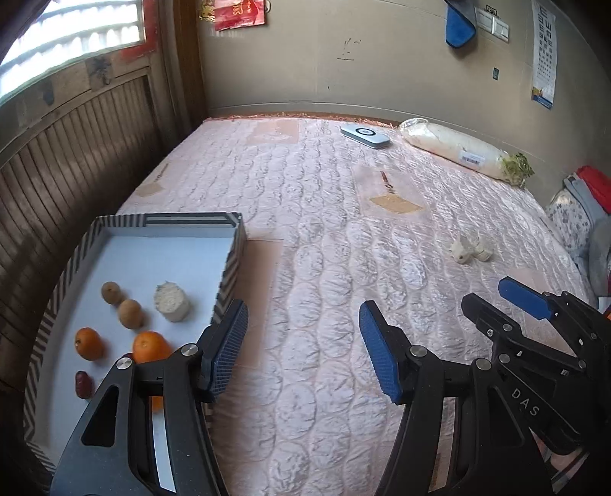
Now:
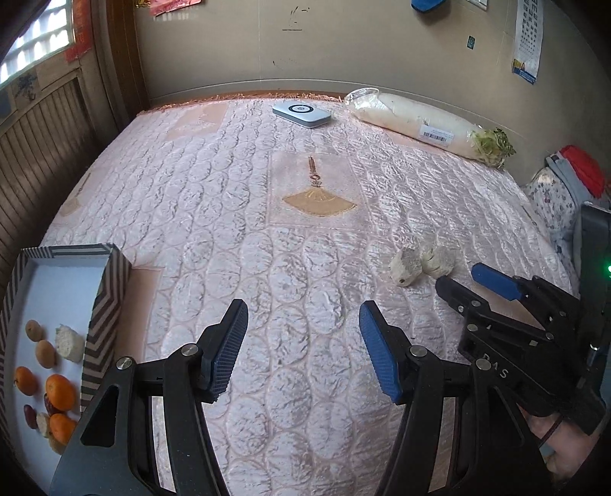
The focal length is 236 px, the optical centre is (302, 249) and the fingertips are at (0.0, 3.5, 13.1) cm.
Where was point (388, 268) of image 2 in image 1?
[450, 250]
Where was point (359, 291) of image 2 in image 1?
[434, 263]
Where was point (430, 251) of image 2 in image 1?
[477, 240]
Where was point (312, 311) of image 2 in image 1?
[405, 274]
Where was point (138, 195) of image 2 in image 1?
[236, 185]
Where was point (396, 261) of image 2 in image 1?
[455, 244]
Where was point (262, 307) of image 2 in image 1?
[370, 270]
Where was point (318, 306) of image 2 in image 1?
[409, 271]
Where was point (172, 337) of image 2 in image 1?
[298, 291]
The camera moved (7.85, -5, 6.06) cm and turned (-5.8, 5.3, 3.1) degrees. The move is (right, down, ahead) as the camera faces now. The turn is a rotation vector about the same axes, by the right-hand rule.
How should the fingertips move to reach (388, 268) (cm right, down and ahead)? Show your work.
In image 1: (450, 250)
Lens distortion: large, but it has little effect on this depth
Without the rotation = (450, 250) rotated by (5.8, -5.3, -3.1) degrees = (421, 219)
Parallax in y = 219 - 268 = -49 px
Pixels from centre = 219 - 249 = -30 px
Depth = (focal length * move down - pixels from centre * move ahead) / parallax = (236 * (-5) - (-30) * 6.06) / (-49) = (-1180 - (-181.8)) / (-49) = -998.2 / (-49) = 20.4 cm
Right of the camera: about 7.8 cm
Down from the camera: about 1.7 cm
Offset = (right, down, depth) - fingertips = (7.8, 1.7, 20.4) - (0.0, 3.5, 13.1) = (7.8, -1.8, 7.3) cm
Is that point where the fingertips would close? no
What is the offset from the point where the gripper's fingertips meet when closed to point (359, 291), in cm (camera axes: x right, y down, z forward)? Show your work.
In image 1: (434, 263)
Lens distortion: large, but it has little effect on this depth
Without the rotation = (434, 263) rotated by (5.8, -5.3, -3.1) degrees = (407, 233)
Parallax in y = 233 - 291 = -58 px
Pixels from centre = 233 - 249 = -16 px
Depth = (focal length * move down - pixels from centre * move ahead) / parallax = (236 * (-5) - (-16) * 6.06) / (-58) = (-1180 - (-96.96)) / (-58) = -1083.04 / (-58) = 18.7 cm
Right of the camera: about 4.7 cm
Down from the camera: about 3.4 cm
Offset = (right, down, depth) - fingertips = (4.7, 3.4, 18.7) - (0.0, 3.5, 13.1) = (4.7, -0.1, 5.6) cm
Is that point where the fingertips would close? no
